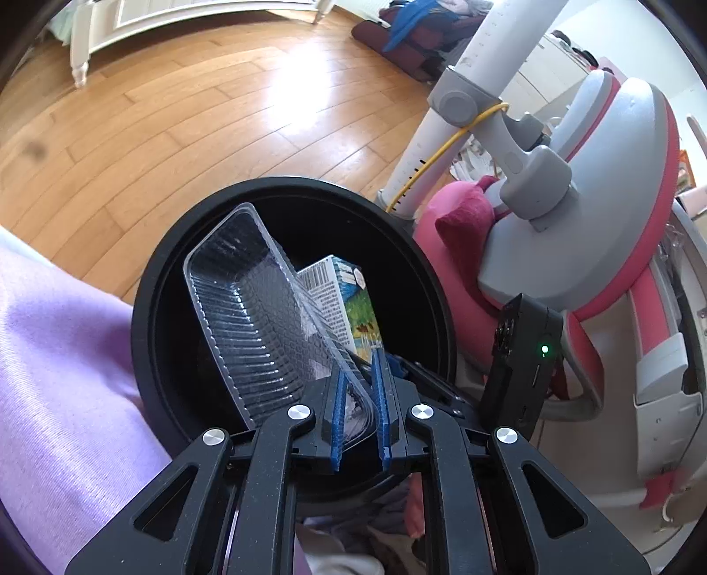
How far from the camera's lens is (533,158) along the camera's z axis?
22.7cm

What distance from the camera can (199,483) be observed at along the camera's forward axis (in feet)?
0.14

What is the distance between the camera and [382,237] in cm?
27.5

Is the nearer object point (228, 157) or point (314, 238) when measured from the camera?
point (314, 238)

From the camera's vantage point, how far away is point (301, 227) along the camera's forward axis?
0.852 ft

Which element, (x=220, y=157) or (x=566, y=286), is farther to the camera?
(x=220, y=157)

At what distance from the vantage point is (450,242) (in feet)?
1.16

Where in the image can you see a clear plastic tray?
(252,314)

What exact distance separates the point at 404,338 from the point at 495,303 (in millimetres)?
146

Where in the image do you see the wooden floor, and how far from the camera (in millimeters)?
(199, 111), 658 millimeters

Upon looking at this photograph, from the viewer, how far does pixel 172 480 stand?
1.71 inches

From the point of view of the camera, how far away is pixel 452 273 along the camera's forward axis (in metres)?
0.38

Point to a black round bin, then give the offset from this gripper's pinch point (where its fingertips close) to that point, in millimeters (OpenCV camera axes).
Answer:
[150,310], offset (-119, -27, -4)

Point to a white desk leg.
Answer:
[429, 147]

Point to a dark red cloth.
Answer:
(464, 221)

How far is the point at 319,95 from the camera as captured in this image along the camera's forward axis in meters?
0.98

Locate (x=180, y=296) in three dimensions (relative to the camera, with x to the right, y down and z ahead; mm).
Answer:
(-119, 0, 158)

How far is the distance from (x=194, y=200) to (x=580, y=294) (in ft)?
2.60

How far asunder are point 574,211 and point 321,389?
0.32 metres

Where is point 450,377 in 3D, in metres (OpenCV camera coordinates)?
(0.091, 0.079, 0.246)

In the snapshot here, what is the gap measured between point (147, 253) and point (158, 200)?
15.3cm

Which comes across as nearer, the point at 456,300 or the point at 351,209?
the point at 351,209
